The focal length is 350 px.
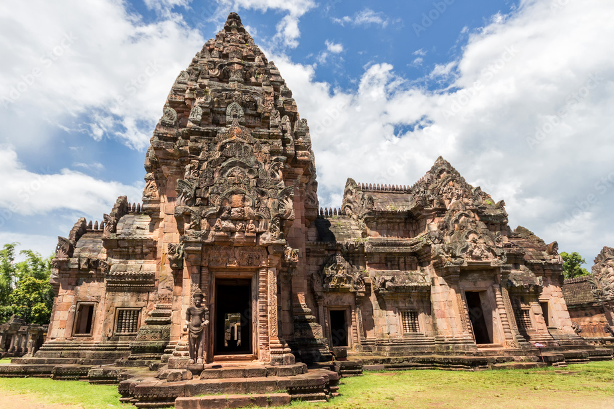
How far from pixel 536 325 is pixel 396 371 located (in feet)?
30.5

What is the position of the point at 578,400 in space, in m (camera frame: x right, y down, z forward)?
(6.34, 4.58, 8.36)

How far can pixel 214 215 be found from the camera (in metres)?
9.33

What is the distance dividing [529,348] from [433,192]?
26.6 feet

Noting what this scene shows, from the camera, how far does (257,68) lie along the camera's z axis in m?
15.2

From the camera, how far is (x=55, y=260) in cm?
1612

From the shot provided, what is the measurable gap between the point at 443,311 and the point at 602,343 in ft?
40.8

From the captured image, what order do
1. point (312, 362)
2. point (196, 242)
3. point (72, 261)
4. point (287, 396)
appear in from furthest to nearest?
1. point (72, 261)
2. point (312, 362)
3. point (196, 242)
4. point (287, 396)

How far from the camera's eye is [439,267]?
16.8 metres

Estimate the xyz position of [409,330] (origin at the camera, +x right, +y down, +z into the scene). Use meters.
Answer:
(4.89, 6.05, 16.98)

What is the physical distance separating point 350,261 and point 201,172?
1020cm

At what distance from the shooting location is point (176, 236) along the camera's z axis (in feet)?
38.1

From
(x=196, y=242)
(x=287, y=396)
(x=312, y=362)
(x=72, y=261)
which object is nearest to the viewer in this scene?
(x=287, y=396)

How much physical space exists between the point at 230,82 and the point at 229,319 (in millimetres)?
16274

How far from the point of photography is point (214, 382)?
7.50 meters

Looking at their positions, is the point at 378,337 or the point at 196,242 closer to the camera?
the point at 196,242

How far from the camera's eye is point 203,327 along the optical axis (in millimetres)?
8286

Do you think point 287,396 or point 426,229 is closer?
point 287,396

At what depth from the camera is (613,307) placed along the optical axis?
2153 cm

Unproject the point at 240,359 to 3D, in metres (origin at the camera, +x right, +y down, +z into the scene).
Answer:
(-1.72, 4.01, 9.02)

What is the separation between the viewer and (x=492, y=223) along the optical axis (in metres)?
21.1

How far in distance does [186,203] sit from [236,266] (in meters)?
2.21
